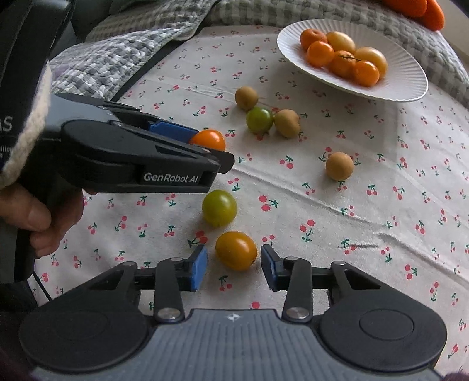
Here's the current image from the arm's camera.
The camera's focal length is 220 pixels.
[request] Is the green tomato located at x=219, y=205 too wide for a 60mm grip? Answer yes or no.
[reply] no
[request] Please state how far the green tomato located at x=219, y=205 has to travel left/right, up/down and forward/back, in directions relative to the camera, to get to the cherry-print cloth located at x=396, y=220.
[reply] right by 159mm, down by 14mm, back by 14mm
